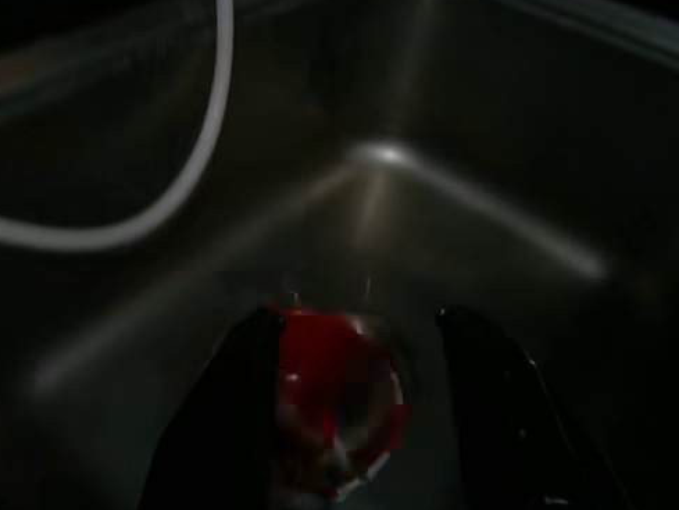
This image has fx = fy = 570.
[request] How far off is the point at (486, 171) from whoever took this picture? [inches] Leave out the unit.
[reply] 21.7
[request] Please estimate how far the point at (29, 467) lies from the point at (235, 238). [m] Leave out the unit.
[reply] 0.223
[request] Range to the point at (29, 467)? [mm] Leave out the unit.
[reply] 326
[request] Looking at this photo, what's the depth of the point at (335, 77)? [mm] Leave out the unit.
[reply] 492
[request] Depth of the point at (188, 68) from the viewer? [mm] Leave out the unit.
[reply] 357
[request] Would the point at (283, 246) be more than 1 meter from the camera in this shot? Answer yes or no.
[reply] No
